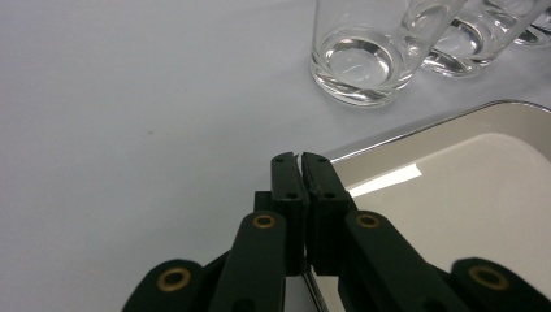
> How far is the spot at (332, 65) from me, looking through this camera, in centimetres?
17.3
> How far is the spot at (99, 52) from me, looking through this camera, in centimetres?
19.1
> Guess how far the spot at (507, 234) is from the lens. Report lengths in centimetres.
13.9
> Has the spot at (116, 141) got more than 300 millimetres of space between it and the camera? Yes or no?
no
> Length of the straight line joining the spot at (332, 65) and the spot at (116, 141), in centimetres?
13.4
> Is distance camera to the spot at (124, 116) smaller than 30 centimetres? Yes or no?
yes
